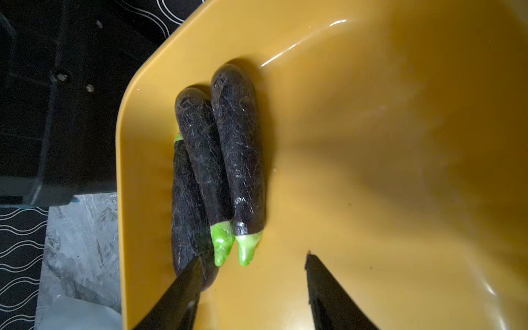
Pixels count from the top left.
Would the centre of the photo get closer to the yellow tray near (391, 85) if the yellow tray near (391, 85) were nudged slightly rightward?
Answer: No
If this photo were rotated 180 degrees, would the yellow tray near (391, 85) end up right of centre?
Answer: No
